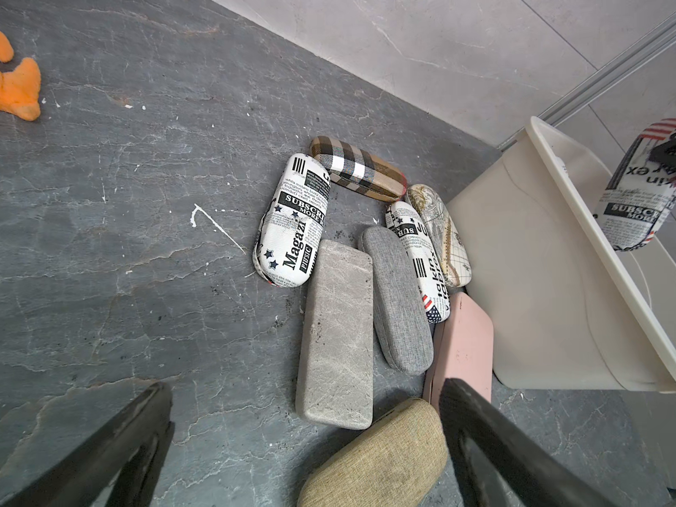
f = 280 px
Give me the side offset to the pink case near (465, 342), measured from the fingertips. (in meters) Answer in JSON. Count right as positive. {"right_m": 0.189}
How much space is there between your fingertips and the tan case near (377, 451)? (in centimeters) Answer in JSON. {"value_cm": 18.5}
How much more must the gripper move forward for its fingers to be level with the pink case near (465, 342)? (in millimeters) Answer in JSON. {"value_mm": 189}
